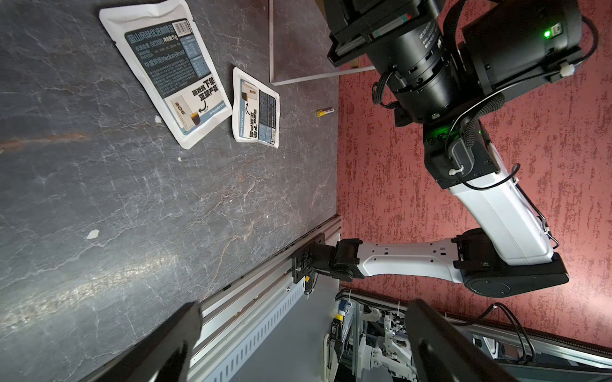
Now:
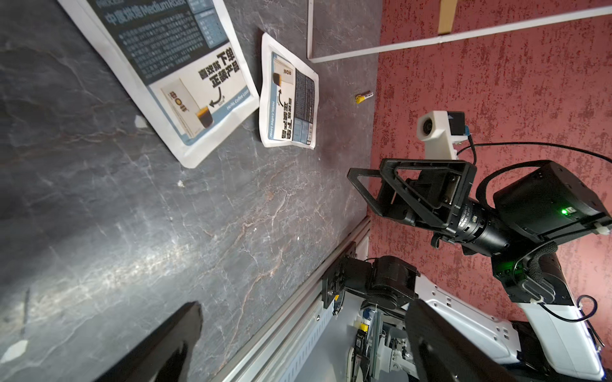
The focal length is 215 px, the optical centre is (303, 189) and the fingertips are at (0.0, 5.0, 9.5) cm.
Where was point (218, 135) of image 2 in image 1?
[204, 131]
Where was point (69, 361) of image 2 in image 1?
[116, 251]
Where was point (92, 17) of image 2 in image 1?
[138, 63]
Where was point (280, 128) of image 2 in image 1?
[248, 130]
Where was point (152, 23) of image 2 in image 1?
[167, 65]
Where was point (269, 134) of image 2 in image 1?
[239, 133]
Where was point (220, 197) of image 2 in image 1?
[205, 172]
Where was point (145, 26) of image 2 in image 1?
[163, 67]
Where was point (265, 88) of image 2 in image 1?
[236, 102]
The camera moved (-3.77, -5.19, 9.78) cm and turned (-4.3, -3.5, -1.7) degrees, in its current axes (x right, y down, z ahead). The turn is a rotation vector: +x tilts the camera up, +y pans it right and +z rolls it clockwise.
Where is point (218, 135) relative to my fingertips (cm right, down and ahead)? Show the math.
In image 1: (204, 131)
Lens distortion: small, but non-square pixels can throw off triangulation
Depth ≈ 17.1 cm
Right of the camera ≈ -6.7 cm
Down from the camera ≈ -4.0 cm
From the fingertips = (right, down, depth) − fingertips = (-6.7, -4.0, 17.1) − (0.0, 5.0, 9.5) = (-6.7, -9.0, 7.6) cm
Is that point where the fingertips would close? no
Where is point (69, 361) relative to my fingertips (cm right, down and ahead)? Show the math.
In image 1: (116, 251)
Lens distortion: small
With the camera's turn undone = (116, 251) rotated by (4.3, 3.5, 1.7) degrees = (139, 226)
Parallax in y = 226 − 361 = -135 px
Pixels from centre = 226 − 189 = 37 px
Depth = (focal length × move down − pixels from centre × move ahead) ÷ parallax = (215 × (-5.19) − 37 × 9.78) ÷ (-135) = (-1115.85 − 361.86) ÷ (-135) = -1477.71 ÷ (-135) = 10.9 cm
Right of the camera ≈ -11.9 cm
Down from the camera ≈ 8.2 cm
From the fingertips = (right, down, depth) − fingertips = (-11.9, 8.2, 10.9) − (0.0, 5.0, 9.5) = (-11.9, 3.2, 1.4) cm
Is that point where the fingertips would close? no
